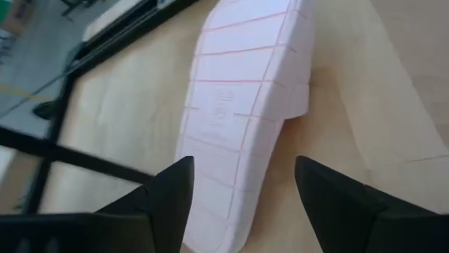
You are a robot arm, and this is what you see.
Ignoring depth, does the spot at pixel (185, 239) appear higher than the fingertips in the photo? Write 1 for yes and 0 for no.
0
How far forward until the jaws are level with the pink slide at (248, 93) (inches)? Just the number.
2.4
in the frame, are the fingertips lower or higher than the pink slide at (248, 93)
lower
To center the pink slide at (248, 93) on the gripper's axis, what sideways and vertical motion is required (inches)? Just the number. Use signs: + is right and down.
(0.2, -0.9)
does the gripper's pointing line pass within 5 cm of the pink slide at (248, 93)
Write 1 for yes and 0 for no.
1
